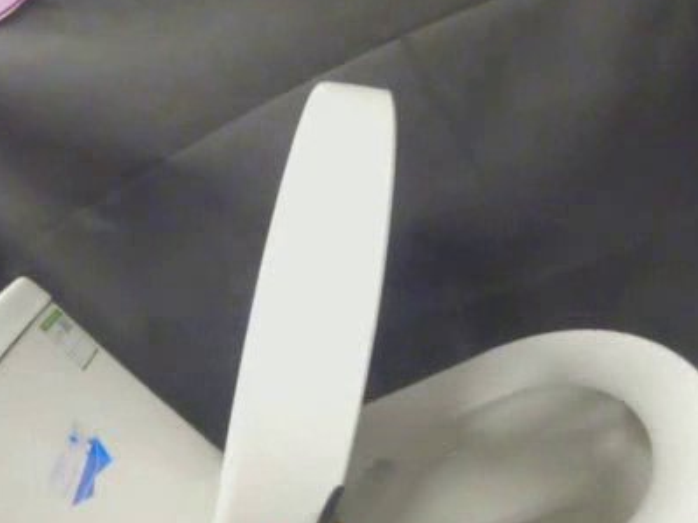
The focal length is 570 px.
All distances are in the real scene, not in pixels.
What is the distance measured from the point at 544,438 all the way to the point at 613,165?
1.374ft

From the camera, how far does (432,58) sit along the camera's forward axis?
2.076ft

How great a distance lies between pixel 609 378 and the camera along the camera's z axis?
414 millimetres

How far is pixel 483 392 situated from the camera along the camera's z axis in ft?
1.572

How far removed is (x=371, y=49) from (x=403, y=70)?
0.046 meters

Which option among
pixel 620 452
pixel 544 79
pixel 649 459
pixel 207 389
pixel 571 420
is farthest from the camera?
pixel 207 389

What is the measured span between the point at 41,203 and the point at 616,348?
2.408 ft

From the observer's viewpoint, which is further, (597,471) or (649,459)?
(597,471)

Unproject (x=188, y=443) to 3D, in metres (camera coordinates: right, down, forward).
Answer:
(-0.165, 0.213, 0.544)

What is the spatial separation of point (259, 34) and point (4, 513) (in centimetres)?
61.6

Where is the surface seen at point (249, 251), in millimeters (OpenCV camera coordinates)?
(-131, -17, 753)

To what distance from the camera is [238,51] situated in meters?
0.637

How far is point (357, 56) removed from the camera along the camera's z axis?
0.638 m

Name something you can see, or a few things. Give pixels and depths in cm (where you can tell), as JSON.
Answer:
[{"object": "lid", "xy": [315, 320]}, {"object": "black cloth wall", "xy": [499, 58], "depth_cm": 62.7}, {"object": "toilet", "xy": [569, 495]}]

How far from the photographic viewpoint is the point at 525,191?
27.47 inches

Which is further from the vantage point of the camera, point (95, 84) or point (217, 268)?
point (217, 268)

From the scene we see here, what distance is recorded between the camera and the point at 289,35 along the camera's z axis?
627mm

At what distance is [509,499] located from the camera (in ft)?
1.527
